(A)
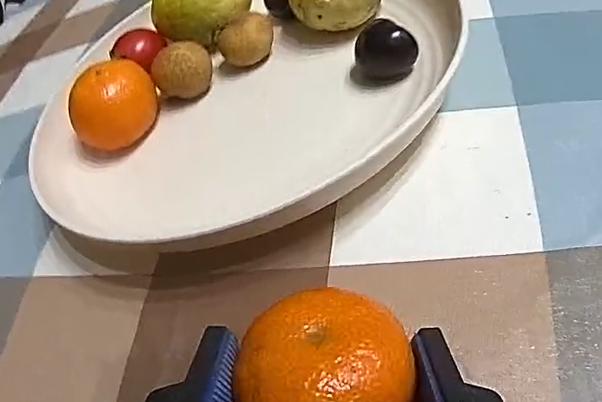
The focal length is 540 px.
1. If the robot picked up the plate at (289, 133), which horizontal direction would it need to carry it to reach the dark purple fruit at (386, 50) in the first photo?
right
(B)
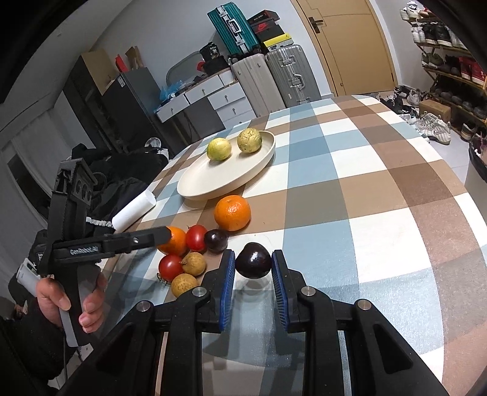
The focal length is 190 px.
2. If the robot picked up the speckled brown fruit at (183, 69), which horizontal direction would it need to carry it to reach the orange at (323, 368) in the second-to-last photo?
right
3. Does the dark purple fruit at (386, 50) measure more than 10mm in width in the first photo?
Yes
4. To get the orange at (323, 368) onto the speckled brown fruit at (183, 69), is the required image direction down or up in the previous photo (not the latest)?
up
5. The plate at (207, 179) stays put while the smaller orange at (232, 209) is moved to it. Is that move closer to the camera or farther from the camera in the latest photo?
farther
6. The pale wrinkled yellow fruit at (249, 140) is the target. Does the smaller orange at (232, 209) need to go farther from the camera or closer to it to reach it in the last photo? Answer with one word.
farther
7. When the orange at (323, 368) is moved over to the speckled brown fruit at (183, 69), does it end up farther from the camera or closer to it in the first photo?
farther
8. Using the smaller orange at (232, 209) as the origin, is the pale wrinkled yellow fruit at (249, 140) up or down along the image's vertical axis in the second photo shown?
up
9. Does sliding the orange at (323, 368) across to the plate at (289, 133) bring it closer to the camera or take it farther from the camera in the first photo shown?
farther
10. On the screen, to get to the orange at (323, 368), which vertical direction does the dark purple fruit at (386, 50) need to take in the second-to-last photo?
down
